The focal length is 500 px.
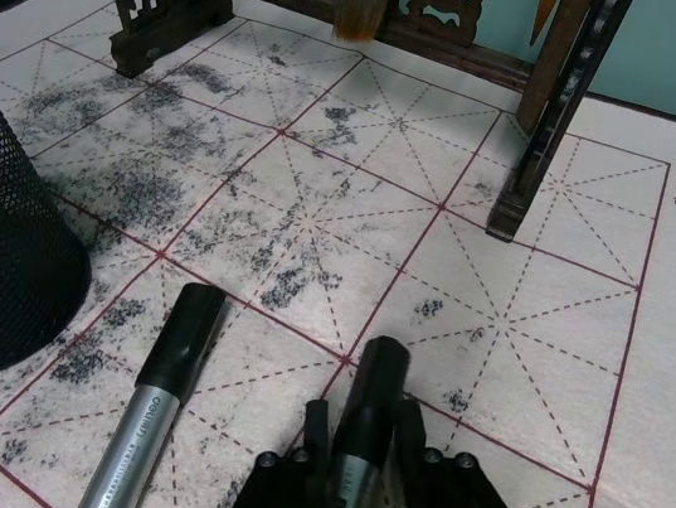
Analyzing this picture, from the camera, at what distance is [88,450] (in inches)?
6.91

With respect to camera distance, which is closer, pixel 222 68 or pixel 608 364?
pixel 608 364

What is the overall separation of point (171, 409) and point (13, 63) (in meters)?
0.272

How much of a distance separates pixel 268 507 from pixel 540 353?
0.433 feet

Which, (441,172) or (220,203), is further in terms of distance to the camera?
(441,172)

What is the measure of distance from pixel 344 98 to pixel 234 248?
130 mm

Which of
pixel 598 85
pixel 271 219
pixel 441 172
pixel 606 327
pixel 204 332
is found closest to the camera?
pixel 204 332

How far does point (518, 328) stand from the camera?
211mm

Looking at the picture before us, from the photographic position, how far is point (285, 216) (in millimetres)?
242

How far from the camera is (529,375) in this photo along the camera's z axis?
198 mm

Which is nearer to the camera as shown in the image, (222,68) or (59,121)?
(59,121)

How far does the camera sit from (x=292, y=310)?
213mm

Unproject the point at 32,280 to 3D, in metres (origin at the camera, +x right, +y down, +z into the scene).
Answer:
(-0.114, 0.010, 0.183)

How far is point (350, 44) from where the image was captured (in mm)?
343

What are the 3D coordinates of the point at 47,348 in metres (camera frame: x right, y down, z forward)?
(-0.118, 0.038, 0.199)

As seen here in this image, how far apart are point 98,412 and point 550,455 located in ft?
0.550

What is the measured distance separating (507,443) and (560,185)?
5.81 inches

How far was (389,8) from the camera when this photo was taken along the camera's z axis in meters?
0.241

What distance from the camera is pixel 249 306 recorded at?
21.4 cm

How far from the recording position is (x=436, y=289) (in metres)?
0.221

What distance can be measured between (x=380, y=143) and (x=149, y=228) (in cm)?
13.2

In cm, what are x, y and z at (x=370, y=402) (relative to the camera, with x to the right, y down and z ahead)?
(1.0, 4.7, 15.6)

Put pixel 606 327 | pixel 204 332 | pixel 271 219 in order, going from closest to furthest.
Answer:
pixel 204 332
pixel 606 327
pixel 271 219
